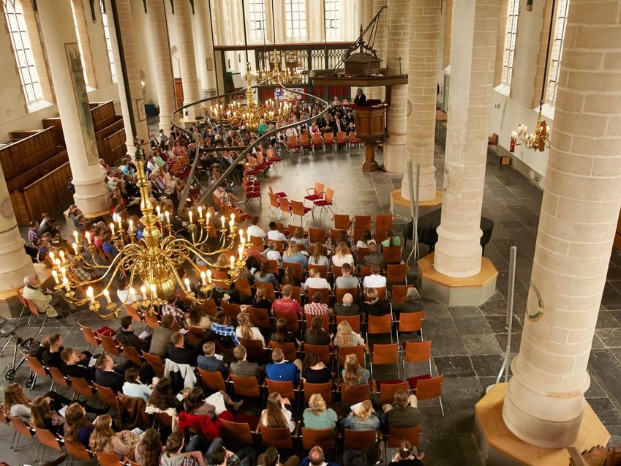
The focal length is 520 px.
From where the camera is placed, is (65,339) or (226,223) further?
(226,223)

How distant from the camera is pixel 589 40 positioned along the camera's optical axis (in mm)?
4158

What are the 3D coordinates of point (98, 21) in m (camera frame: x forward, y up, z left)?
(23.49, 9.38, 9.40)

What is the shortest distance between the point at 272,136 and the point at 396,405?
50.8ft

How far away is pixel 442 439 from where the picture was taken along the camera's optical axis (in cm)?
657

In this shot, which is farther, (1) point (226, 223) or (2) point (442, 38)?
(2) point (442, 38)

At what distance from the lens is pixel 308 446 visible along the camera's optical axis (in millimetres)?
5998

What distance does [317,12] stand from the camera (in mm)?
32759

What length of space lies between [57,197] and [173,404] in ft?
36.3

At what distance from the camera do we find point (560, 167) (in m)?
4.70

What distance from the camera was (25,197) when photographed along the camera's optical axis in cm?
1367

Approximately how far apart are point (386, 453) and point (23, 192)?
38.0 ft

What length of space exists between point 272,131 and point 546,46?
1145cm

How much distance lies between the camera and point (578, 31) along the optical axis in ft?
14.0

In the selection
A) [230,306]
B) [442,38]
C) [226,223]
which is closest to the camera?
[230,306]

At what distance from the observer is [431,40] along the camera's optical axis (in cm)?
1214

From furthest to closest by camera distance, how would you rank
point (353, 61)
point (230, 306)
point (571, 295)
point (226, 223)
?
point (353, 61) → point (226, 223) → point (230, 306) → point (571, 295)

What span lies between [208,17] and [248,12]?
5777 mm

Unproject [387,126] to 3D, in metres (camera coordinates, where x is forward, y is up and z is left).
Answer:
(16.46, 3.40, -2.45)

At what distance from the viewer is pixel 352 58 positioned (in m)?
13.7

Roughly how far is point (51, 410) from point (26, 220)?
8941 millimetres

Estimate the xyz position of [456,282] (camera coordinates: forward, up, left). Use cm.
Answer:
(940, -90, -266)

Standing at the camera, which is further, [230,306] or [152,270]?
[230,306]
